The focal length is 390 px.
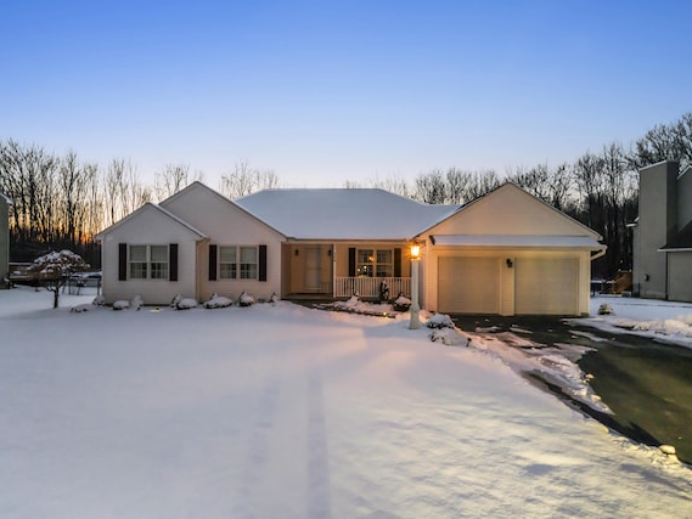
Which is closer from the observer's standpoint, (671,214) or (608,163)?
(671,214)

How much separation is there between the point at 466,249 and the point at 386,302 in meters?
4.05

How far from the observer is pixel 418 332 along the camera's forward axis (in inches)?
426

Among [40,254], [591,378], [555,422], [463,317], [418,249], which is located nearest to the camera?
[555,422]

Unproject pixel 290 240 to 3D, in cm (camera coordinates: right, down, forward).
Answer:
(-243, -84, 1702)

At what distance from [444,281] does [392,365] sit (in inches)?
360

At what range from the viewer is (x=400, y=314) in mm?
14599

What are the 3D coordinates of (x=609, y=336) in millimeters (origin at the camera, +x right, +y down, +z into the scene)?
(7678, 2232, 11620)

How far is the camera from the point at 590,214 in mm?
43966

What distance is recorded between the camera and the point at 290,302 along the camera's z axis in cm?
1658

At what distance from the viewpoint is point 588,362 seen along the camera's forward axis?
8.44 m

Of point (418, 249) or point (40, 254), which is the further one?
point (40, 254)

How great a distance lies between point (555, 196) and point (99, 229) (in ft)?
167

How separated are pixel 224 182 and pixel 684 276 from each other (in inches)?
1512

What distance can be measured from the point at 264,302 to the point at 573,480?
1390 centimetres

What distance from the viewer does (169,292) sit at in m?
15.9

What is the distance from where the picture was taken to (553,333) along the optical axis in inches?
469

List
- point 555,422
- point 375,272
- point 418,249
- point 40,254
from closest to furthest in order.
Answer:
point 555,422 < point 418,249 < point 375,272 < point 40,254

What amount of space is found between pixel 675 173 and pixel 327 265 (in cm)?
2089

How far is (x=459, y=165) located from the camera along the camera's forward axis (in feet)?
147

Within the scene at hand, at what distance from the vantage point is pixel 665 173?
23037 mm

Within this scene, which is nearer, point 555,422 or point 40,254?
point 555,422

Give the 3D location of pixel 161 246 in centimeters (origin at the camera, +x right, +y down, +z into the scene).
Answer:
(-755, -54, 1591)
